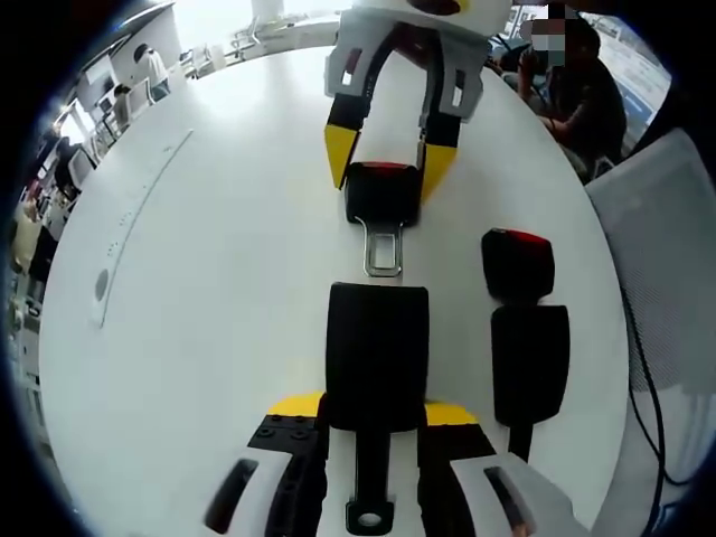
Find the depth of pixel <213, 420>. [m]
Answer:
That's 0.108 metres.
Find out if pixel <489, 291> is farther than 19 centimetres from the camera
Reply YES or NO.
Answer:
NO
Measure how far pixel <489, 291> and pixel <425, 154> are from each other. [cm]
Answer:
It's about 10.1 centimetres.
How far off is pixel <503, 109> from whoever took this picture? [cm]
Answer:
The depth is 24.8 centimetres.
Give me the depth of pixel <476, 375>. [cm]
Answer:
Depth: 12.8 centimetres.
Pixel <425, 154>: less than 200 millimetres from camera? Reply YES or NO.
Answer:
YES
